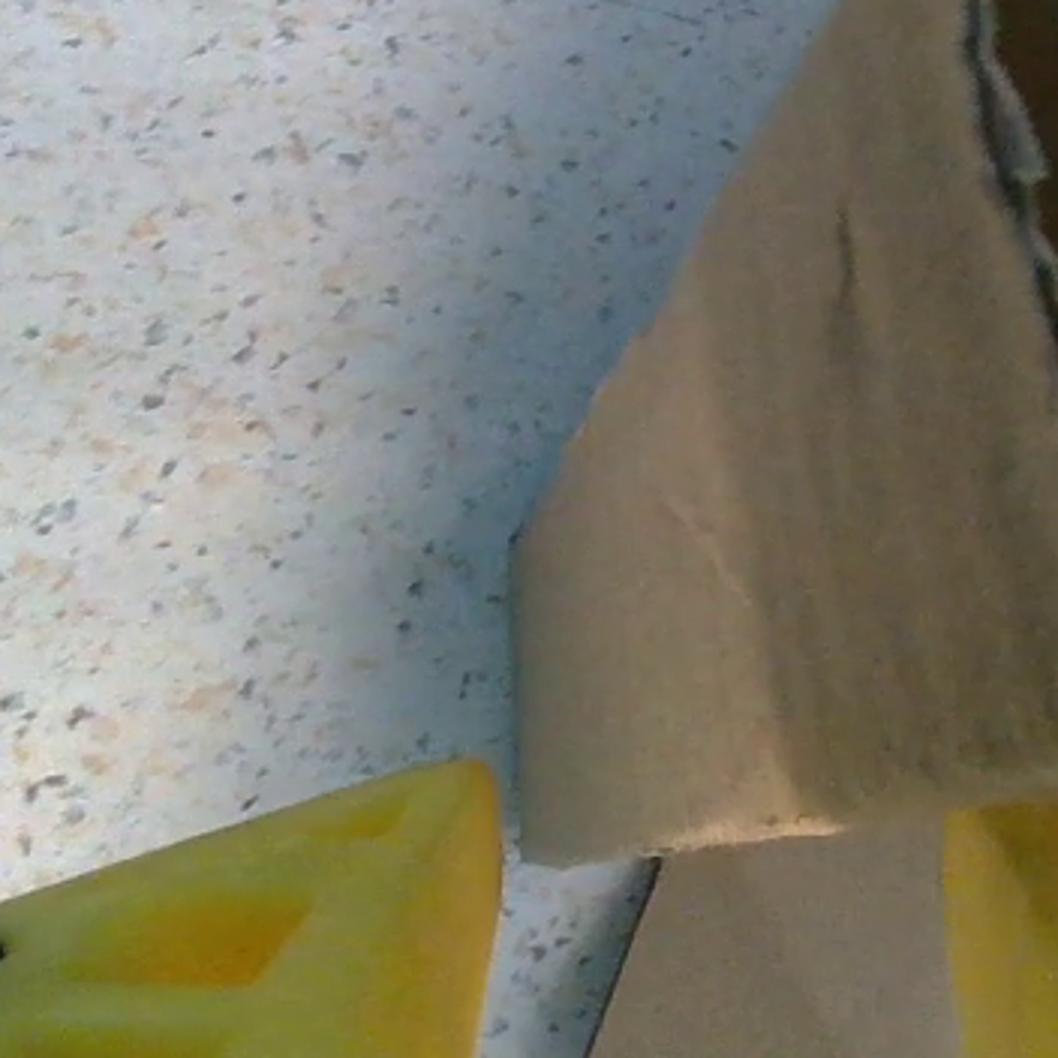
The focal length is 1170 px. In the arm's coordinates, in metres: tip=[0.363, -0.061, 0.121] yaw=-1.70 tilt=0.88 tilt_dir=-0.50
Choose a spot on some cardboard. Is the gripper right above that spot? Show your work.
Cardboard: at (999, 434)
Going straight down, the gripper lands at: (719, 830)
Error right in the image ≈ 0.001 m
Error up in the image ≈ 0.022 m
Image right, in the arm's axes = (cos(yaw), sin(yaw)) = (cos(-1.70), sin(-1.70)) = (-0.129, -0.992)
Image up, in the arm's axes = (-sin(yaw), cos(yaw)) = (0.992, -0.129)
Move = error right × image right + error up × image up = 0.001 × (-0.129, -0.992) + 0.022 × (0.992, -0.129) = (0.022, -0.004) m
Target = tip + move = (0.363, -0.061) + (0.022, -0.004) = (0.385, -0.065) m
Distance to move = √(0.022² + (-0.004)²) = 0.022 m
Lined up (within 0.02 m)? 0.022 ≥ 0.02, so no
